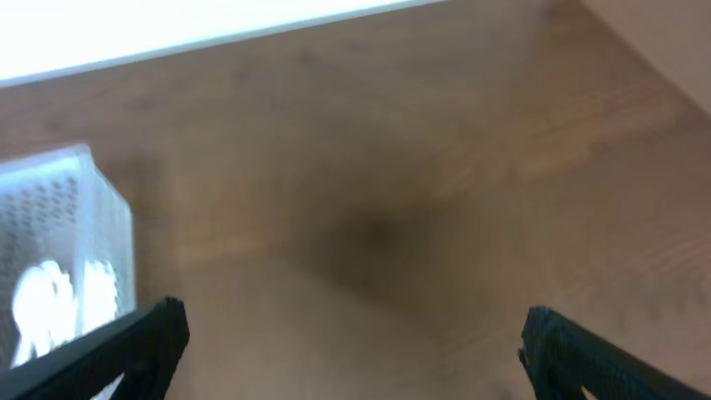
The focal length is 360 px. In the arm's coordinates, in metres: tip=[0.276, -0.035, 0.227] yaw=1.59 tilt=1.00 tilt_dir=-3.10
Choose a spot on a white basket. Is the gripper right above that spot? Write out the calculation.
White basket: pixel (64, 211)
Spot straight below the gripper: (365, 396)
Offset right in the picture ≈ -0.299 m
Offset up in the picture ≈ 0.160 m
Picture right, in the arm's axes = (cos(yaw), sin(yaw)) = (cos(1.59), sin(1.59)) = (-0.019, 1.000)
Picture up, in the arm's axes = (-sin(yaw), cos(yaw)) = (-1.000, -0.019)
Move = offset right · picture right + offset up · picture up = -0.299 · (-0.019, 1.000) + 0.160 · (-1.000, -0.019) = (-0.154, -0.302) m
Goal = tip + move = (0.276, -0.035) + (-0.154, -0.302) = (0.122, -0.337) m
Distance to move = √((-0.154)² + (-0.302)²) = 0.339 m
Lined up (within 0.02 m)? 0.339 ≥ 0.02, so no
